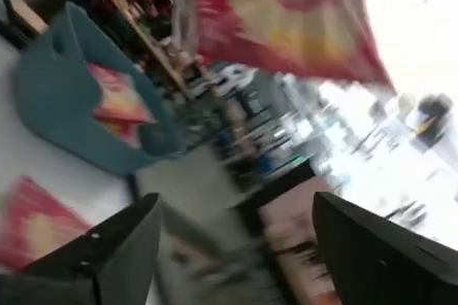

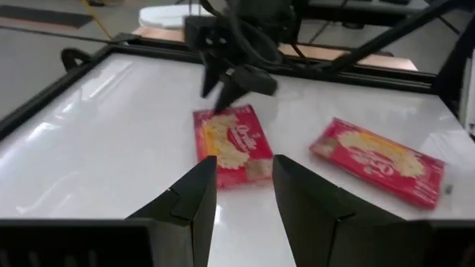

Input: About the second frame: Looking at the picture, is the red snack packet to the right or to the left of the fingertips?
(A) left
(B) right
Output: (B)
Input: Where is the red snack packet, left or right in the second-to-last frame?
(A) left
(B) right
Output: (A)
